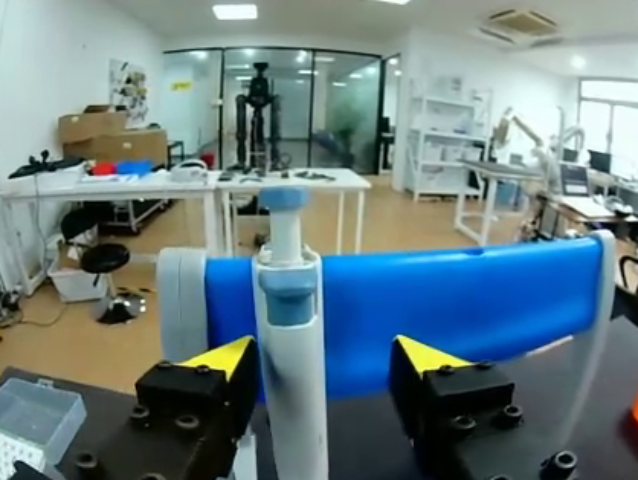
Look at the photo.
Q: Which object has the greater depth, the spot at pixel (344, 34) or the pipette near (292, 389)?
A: spot at pixel (344, 34)
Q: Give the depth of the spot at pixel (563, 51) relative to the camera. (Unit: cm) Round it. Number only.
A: 302
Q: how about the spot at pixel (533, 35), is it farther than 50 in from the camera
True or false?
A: True
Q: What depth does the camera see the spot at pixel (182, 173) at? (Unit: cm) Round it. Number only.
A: 153
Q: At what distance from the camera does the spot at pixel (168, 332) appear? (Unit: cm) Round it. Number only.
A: 12
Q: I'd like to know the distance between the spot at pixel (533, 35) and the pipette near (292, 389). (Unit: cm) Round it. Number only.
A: 493
